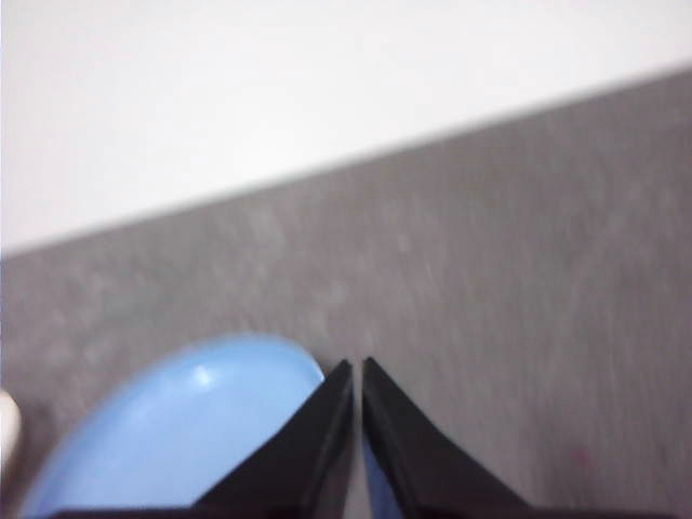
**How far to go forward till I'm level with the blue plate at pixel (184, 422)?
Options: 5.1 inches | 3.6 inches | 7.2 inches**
7.2 inches

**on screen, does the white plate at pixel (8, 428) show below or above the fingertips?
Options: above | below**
below

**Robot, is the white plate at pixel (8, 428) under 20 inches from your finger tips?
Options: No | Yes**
Yes

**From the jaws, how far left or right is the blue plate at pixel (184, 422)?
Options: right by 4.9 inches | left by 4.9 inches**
left by 4.9 inches

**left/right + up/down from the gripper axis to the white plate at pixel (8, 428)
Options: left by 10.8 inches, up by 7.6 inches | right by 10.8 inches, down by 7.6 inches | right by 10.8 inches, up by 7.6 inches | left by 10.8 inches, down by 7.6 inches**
left by 10.8 inches, down by 7.6 inches

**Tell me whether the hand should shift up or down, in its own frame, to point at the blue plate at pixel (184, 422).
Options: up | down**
down

